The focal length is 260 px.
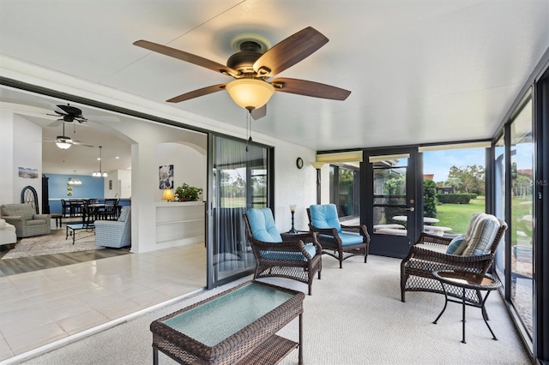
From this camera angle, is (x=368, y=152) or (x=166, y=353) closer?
(x=166, y=353)

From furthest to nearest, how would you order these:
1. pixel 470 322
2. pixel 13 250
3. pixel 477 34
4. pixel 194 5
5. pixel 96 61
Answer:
pixel 13 250
pixel 470 322
pixel 96 61
pixel 477 34
pixel 194 5

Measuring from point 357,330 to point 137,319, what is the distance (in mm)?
2073

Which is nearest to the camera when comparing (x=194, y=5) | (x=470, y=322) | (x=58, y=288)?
(x=194, y=5)

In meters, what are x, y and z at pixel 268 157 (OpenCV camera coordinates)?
(-0.10, -0.46, 4.71)

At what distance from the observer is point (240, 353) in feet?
4.89

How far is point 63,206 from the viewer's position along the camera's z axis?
33.9ft

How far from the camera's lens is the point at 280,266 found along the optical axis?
11.3 ft

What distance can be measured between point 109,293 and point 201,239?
11.6ft

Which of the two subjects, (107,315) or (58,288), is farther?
(58,288)

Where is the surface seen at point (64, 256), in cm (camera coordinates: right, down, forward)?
(-388, 137, 484)

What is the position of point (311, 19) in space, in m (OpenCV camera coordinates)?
(0.21, -0.91, 1.45)

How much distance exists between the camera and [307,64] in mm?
1954

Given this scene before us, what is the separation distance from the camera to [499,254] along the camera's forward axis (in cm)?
392

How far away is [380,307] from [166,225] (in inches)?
186

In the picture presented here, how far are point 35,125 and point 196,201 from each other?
15.4ft

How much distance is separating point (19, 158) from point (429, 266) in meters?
9.11

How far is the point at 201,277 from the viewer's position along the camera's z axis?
146 inches

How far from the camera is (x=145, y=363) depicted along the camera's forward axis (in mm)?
1860

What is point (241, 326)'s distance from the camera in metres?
1.78

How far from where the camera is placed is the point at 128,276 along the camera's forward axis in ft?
12.3

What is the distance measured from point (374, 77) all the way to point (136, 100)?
2.33 metres

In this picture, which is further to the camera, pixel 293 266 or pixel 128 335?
pixel 293 266
